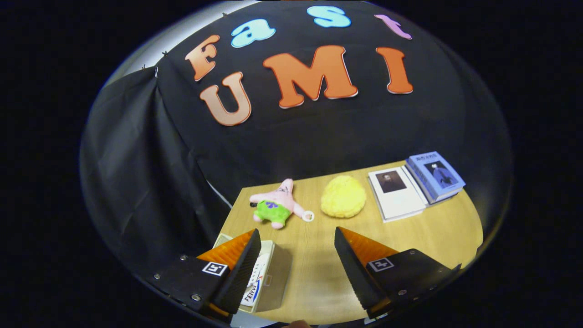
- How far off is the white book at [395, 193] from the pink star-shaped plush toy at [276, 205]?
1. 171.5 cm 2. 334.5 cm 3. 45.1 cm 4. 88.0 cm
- 3.
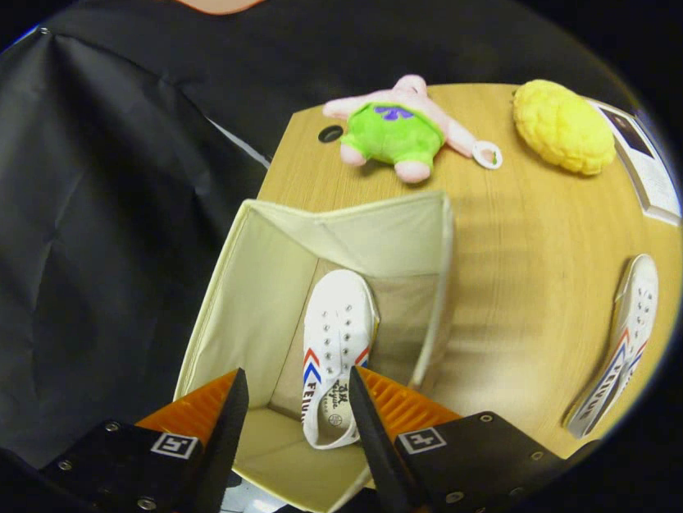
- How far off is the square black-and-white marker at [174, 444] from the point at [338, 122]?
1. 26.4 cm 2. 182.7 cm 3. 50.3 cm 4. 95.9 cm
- 3.
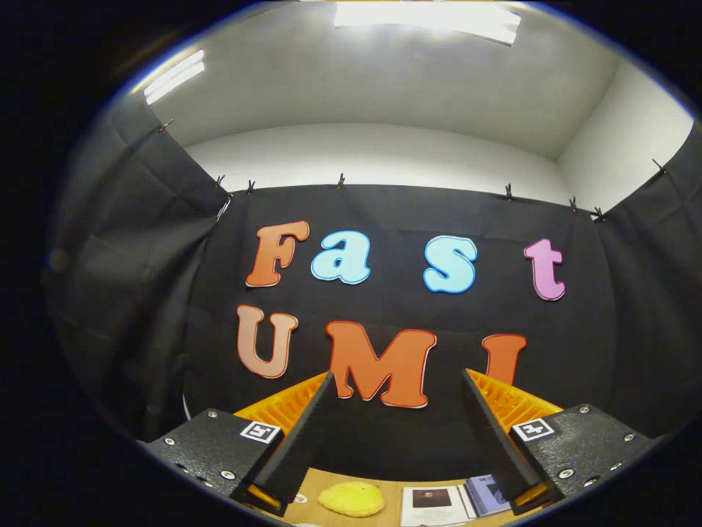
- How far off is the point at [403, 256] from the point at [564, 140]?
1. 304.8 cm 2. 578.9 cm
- 1.
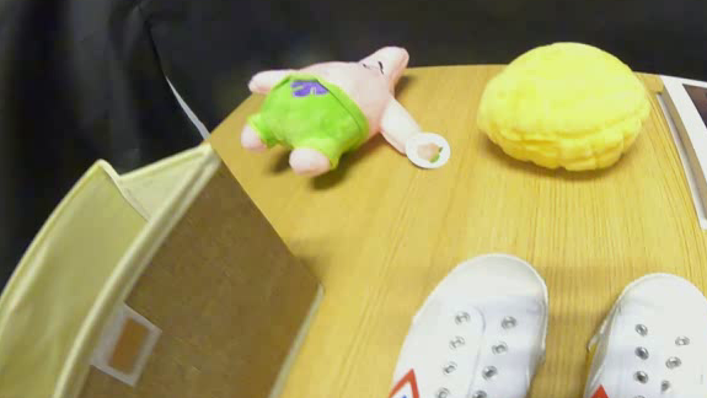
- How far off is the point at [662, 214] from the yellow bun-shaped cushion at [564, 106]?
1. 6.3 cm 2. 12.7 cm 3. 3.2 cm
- 2.
